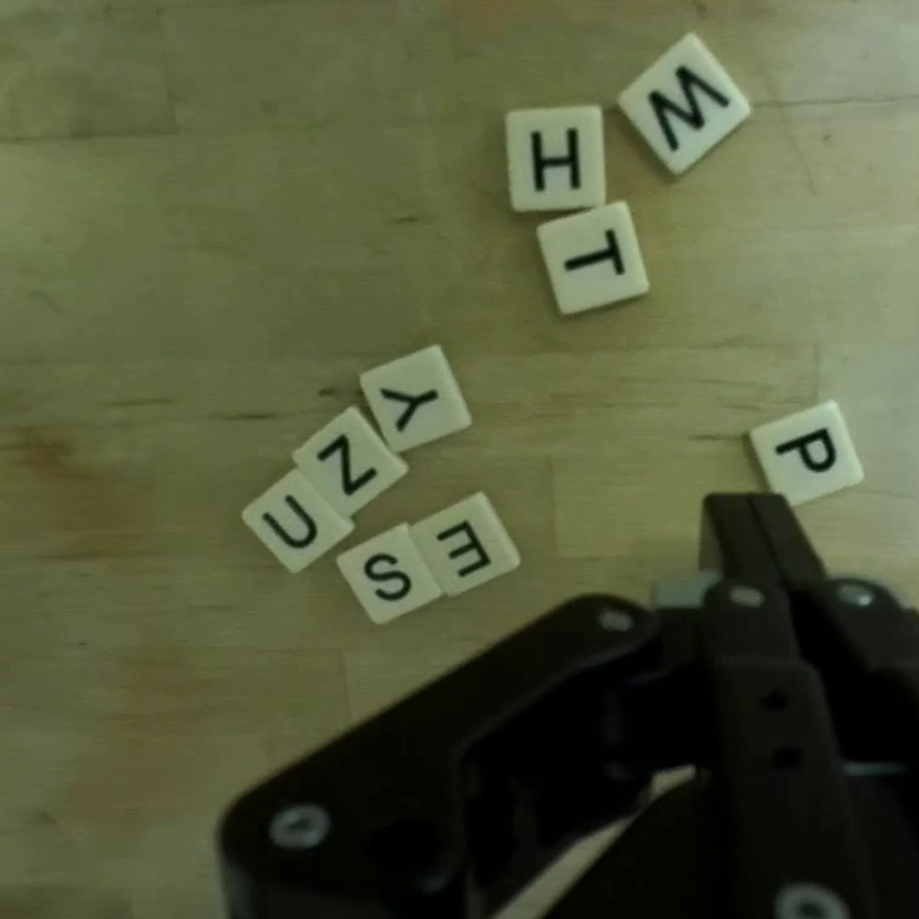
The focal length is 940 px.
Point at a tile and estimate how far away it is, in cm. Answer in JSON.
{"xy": [590, 240], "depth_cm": 18.6}
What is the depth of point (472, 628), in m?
0.216
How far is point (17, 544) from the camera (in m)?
0.221
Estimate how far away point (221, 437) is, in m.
0.209
